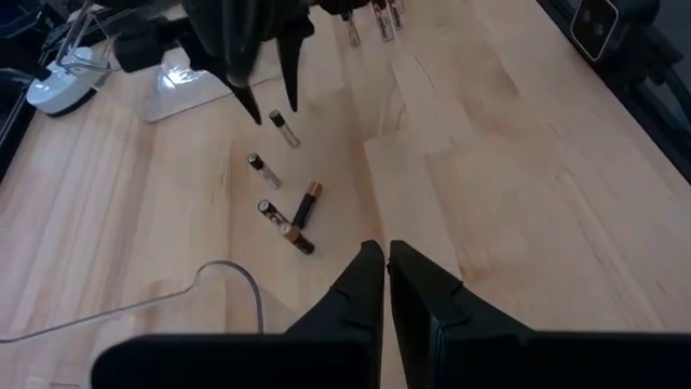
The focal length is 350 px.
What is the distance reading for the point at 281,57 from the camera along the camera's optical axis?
0.275 metres

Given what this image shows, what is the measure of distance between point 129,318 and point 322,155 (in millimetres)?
227

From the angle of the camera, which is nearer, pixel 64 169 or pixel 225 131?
pixel 225 131

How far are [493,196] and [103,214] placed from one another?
0.407 meters

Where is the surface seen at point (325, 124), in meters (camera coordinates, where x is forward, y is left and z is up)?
(0.346, 0.022, 0.072)

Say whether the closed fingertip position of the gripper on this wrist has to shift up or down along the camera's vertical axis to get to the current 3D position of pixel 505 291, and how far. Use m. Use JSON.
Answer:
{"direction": "down", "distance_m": 0.041}

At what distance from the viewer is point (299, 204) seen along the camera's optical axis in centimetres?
30.9

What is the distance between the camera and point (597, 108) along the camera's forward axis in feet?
0.857

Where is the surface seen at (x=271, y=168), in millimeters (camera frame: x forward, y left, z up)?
(341, 74, 29)

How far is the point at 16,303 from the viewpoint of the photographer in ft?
1.202

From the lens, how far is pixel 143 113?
1.527 ft

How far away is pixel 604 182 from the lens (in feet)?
0.769

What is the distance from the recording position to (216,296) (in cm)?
29.1

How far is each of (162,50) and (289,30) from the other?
3.51 inches

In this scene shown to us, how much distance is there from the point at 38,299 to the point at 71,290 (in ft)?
0.144

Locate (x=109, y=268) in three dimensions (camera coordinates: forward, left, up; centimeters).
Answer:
(34.7, 23.8, -7.1)

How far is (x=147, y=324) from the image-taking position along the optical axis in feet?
0.983

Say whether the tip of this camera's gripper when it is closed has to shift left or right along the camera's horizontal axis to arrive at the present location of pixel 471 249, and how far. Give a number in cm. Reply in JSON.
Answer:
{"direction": "right", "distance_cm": 7.5}

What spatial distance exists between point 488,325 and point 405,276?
0.025m

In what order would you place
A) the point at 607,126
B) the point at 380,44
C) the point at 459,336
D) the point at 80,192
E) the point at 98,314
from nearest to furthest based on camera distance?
the point at 459,336
the point at 607,126
the point at 98,314
the point at 380,44
the point at 80,192

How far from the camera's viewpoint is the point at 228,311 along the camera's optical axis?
0.280 metres

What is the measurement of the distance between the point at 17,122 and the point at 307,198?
1.865 feet

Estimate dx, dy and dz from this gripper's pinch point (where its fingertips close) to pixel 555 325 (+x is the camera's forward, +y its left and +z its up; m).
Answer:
(0.095, -0.112, -0.057)

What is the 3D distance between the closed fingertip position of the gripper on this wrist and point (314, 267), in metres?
0.173

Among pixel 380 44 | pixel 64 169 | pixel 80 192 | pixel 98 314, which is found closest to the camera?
pixel 98 314

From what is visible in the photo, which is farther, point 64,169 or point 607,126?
point 64,169
